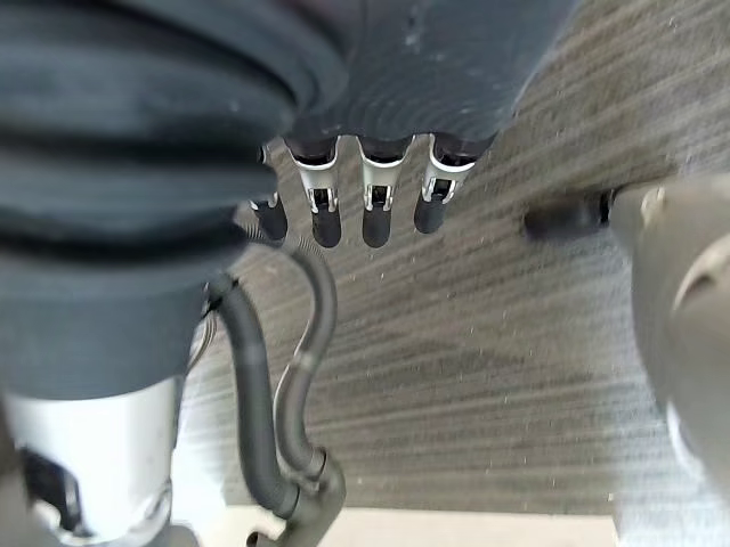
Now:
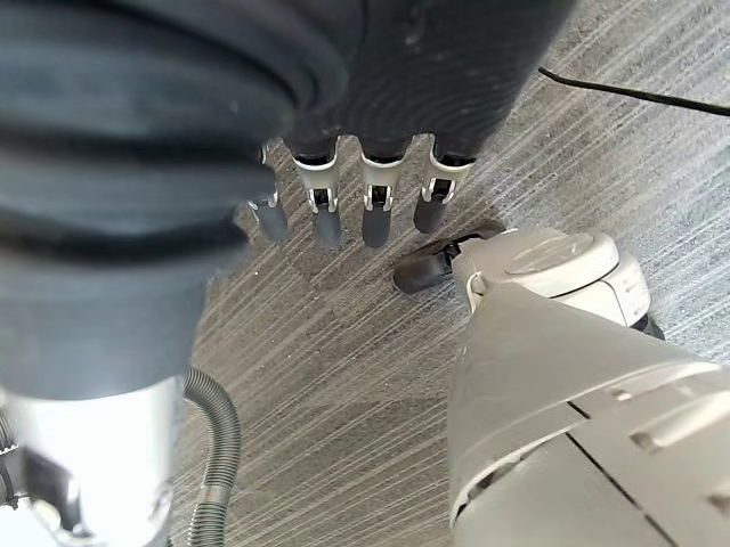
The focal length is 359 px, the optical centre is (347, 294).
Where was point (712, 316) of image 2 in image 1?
out of view
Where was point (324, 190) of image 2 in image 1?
on the gripper
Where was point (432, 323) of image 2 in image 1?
[548, 280]
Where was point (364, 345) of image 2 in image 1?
[463, 284]
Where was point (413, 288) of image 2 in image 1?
[542, 236]
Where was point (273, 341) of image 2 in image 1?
[372, 256]
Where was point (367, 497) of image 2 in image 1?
[413, 430]
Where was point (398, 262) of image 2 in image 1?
[535, 205]
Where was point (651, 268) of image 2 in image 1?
out of view
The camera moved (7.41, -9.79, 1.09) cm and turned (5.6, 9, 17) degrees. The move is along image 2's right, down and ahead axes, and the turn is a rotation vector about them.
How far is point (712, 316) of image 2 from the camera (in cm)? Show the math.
Same point in image 1: out of view, so can't triangulate
Depth by eye ~ 53.8 cm
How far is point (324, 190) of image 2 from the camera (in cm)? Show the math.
Same point in image 1: it moves with the camera, so can't triangulate
Depth by eye ~ 15.9 cm
